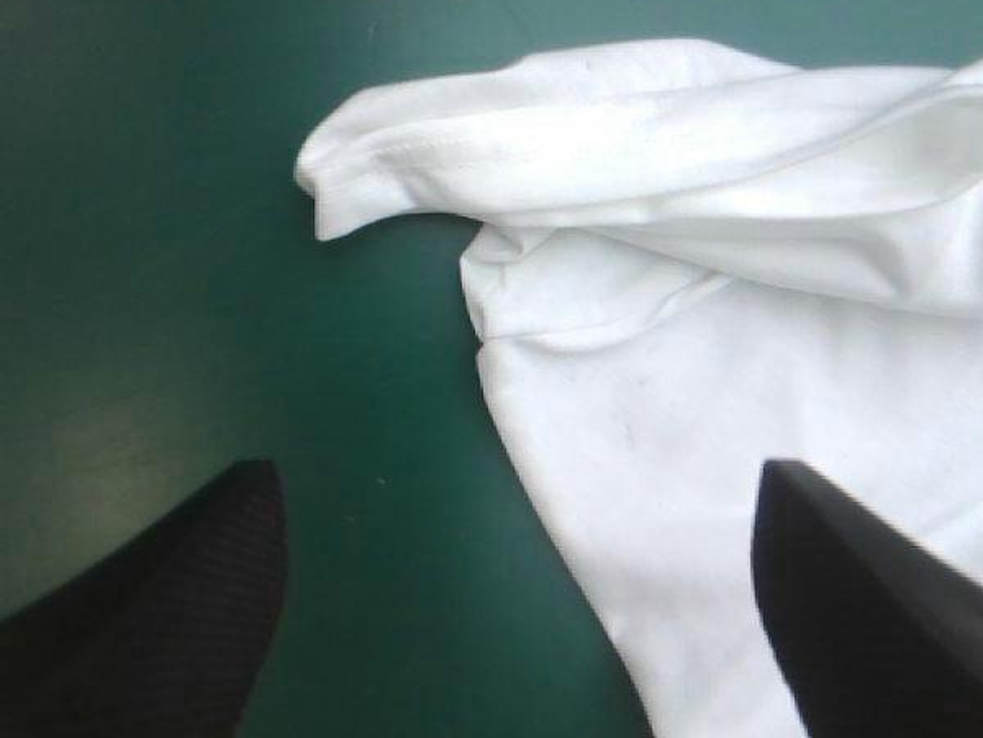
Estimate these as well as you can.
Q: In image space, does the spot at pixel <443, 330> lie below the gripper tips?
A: No.
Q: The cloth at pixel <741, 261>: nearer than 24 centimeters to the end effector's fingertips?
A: Yes.
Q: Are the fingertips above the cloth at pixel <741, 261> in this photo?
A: No.
